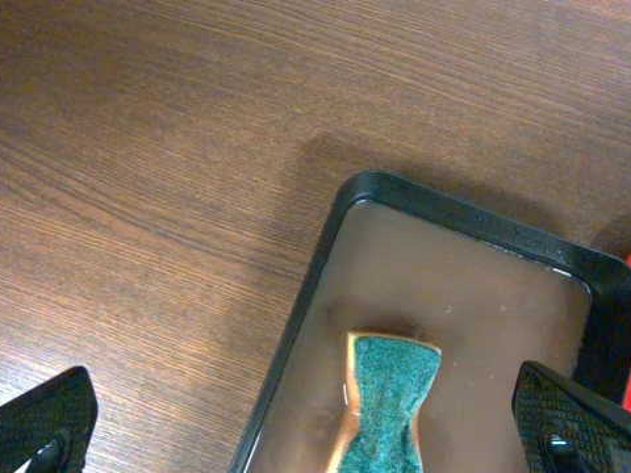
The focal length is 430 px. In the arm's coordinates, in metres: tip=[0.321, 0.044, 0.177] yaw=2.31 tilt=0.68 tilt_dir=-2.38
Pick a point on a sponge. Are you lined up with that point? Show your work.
Sponge: at (392, 361)
Where the gripper would land if lowered straight down: (310, 352)
Error right in the picture ≈ 0.048 m
Error up in the picture ≈ -0.004 m
Picture right, in the arm's axes = (cos(yaw), sin(yaw)) = (cos(2.31), sin(2.31)) = (-0.674, 0.739)
Picture up, in the arm's axes = (-sin(yaw), cos(yaw)) = (-0.739, -0.674)
Move = error right × picture right + error up × picture up = 0.048 × (-0.674, 0.739) + (-0.004) × (-0.739, -0.674) = (-0.029, 0.038) m
Target = tip + move = (0.321, 0.044) + (-0.029, 0.038) = (0.292, 0.082) m
Length of the move = √((-0.029)² + 0.038²) = 0.048 m
Lined up (within 0.02 m)? 0.048 ≥ 0.02, so no
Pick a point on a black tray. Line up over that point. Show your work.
Black tray: at (375, 185)
Where the gripper would land if lowered straight down: (310, 352)
Error right in the picture ≈ 0.041 m
Error up in the picture ≈ 0.104 m
Picture right, in the arm's axes = (cos(yaw), sin(yaw)) = (cos(2.31), sin(2.31)) = (-0.674, 0.739)
Picture up, in the arm's axes = (-sin(yaw), cos(yaw)) = (-0.739, -0.674)
Move = error right × picture right + error up × picture up = 0.041 × (-0.674, 0.739) + 0.104 × (-0.739, -0.674) = (-0.104, -0.040) m
Target = tip + move = (0.321, 0.044) + (-0.104, -0.040) = (0.217, 0.004) m
Length of the move = √((-0.104)² + (-0.040)²) = 0.111 m
Lined up before moving (within 0.02 m)? 0.111 ≥ 0.02, so no
